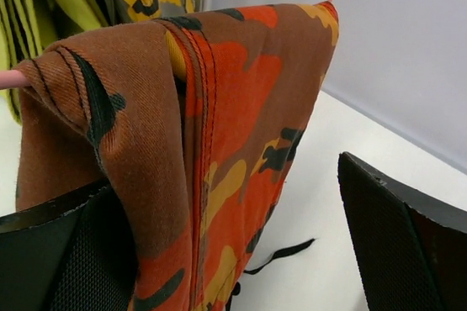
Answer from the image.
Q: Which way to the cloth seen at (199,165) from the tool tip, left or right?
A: left
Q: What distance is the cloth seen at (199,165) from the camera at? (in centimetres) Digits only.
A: 12.2
